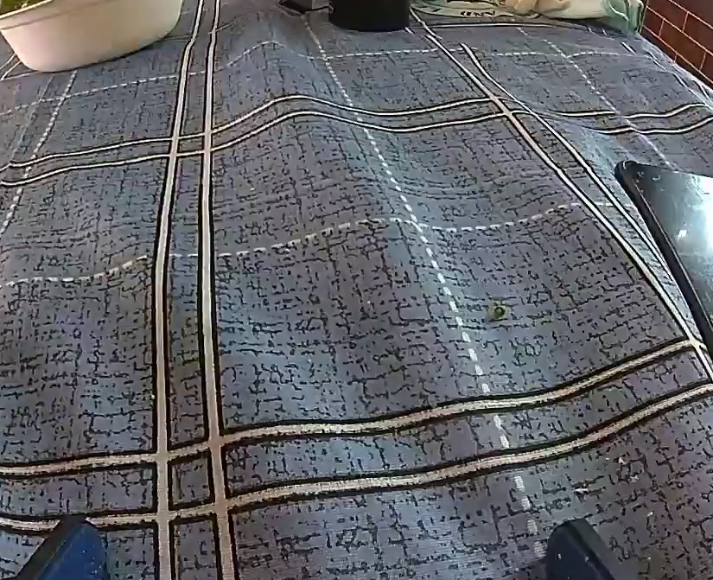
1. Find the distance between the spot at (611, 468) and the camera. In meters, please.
Somewhere near 0.118 meters.
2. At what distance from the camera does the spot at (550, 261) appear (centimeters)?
I'd say 16.9 centimeters.
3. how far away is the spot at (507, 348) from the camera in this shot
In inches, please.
Its depth is about 5.7 inches.
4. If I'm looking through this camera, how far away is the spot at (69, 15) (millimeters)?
Roughly 245 millimeters from the viewpoint.
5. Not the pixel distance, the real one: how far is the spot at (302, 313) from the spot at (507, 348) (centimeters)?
It comes to 5.9 centimeters.
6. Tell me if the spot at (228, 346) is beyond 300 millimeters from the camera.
No
